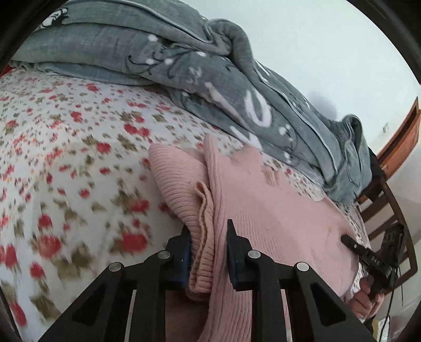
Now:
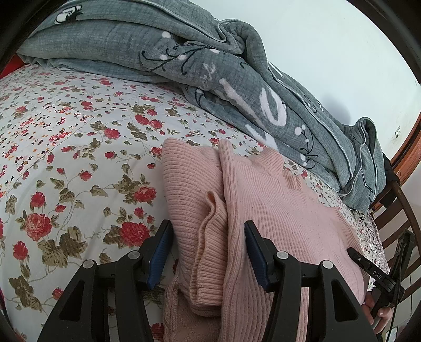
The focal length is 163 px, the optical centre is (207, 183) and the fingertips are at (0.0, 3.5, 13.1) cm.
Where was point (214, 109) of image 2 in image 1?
[200, 112]
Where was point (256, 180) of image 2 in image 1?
[239, 180]
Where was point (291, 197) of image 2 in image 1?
[273, 194]
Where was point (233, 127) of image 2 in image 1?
[218, 129]
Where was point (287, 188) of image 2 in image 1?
[270, 186]
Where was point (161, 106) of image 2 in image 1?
[149, 113]
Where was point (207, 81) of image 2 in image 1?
[193, 84]
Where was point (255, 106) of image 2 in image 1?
[240, 109]
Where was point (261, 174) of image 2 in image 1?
[244, 175]
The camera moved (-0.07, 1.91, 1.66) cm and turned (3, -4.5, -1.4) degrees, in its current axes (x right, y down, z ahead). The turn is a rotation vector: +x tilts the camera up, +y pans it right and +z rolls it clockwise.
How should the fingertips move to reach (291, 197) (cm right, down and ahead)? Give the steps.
In image 1: (273, 194)
Lens distortion: too large to triangulate
Depth by eye ≈ 21.5 cm
Right of the camera ≈ 12.2 cm
Down from the camera ≈ 2.1 cm
From the fingertips = (right, down, depth) - fingertips = (12.2, 2.1, 21.5) - (0.0, 3.5, 13.1) = (12.2, -1.4, 8.4) cm
Between the fingers? no
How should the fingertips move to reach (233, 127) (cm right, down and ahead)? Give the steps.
In image 1: (218, 129)
Lens distortion: too large to triangulate
Depth by eye ≈ 32.3 cm
Right of the camera ≈ 5.4 cm
Down from the camera ≈ -11.6 cm
From the fingertips = (right, down, depth) - fingertips = (5.4, -11.6, 32.3) - (0.0, 3.5, 13.1) = (5.4, -15.1, 19.2) cm
Between the fingers? no
